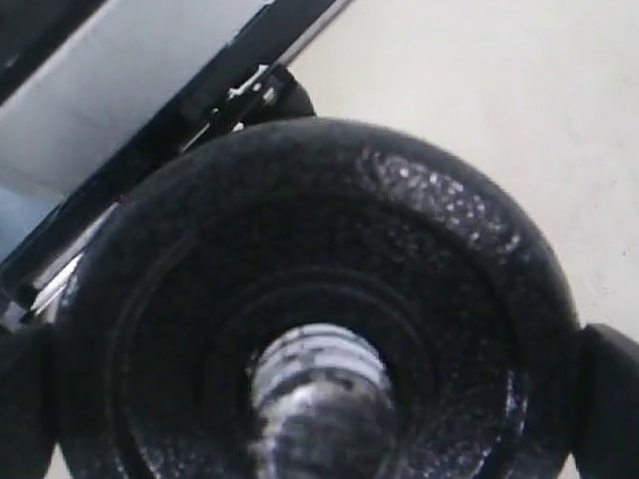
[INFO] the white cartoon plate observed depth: No white cartoon plate visible.
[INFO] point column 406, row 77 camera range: 61.8 centimeters.
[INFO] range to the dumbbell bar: 8.1 centimeters.
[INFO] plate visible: Yep.
